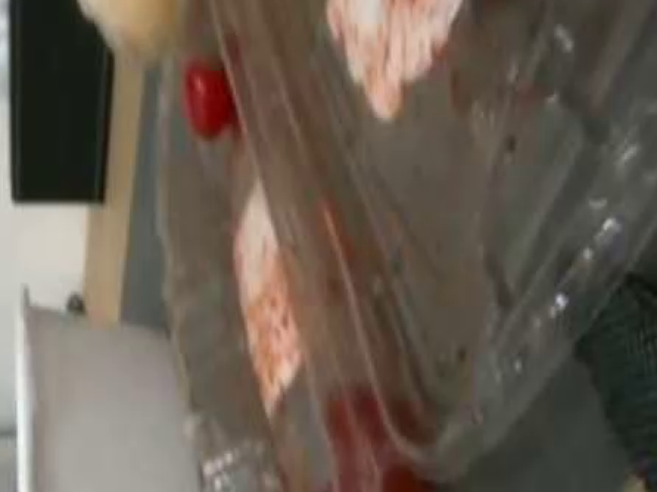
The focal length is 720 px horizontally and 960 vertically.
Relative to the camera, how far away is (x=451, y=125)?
0.173 meters

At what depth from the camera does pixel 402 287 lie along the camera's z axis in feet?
0.630

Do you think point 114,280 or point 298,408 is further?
point 114,280

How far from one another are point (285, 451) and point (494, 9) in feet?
0.436

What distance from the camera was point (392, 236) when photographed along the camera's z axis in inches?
7.70

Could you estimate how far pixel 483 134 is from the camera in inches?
6.49

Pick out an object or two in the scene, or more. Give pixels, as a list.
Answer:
- clear hinged tray (438,124)

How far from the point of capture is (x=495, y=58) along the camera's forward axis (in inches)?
6.31

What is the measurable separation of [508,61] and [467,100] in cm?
1.3

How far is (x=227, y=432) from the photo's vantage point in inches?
9.83

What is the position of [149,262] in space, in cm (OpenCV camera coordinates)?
(-12.8, 0.9, 49.8)

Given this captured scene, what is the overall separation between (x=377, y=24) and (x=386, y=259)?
46 mm

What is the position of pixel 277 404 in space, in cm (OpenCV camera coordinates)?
(-1.8, 4.1, 24.8)

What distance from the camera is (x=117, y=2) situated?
357mm

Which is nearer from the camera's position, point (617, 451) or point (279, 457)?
point (617, 451)

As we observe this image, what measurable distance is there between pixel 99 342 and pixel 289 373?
0.584ft

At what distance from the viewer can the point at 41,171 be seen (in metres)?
0.687
